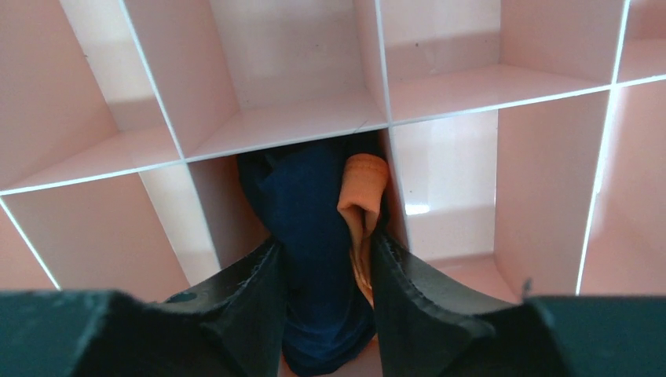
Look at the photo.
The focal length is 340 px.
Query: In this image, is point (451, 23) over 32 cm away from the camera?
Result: No.
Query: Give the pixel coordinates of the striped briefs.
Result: Not found.
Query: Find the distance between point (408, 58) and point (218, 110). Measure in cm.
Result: 8.4 cm.
